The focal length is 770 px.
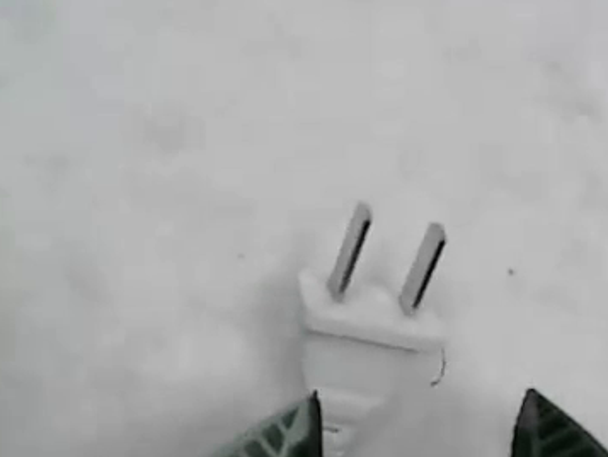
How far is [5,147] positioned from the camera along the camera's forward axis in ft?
0.512

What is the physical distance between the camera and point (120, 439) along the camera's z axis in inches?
6.15

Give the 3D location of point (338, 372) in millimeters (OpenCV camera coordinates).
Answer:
(6, 26, 137)

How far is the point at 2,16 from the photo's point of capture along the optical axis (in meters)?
0.155

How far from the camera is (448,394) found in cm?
14.7

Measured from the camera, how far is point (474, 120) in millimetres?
147

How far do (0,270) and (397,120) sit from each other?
8.3 centimetres

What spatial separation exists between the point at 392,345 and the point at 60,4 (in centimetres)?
9.0

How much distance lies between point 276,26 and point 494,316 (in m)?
0.069

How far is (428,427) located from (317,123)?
62mm

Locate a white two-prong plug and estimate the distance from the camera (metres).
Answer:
(375, 331), 0.138 metres

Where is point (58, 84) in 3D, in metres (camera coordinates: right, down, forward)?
(-0.047, -0.028, 0.155)

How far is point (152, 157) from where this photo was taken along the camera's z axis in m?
0.154

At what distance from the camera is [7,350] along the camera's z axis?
6.22 inches

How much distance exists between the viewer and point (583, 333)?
14.6 centimetres
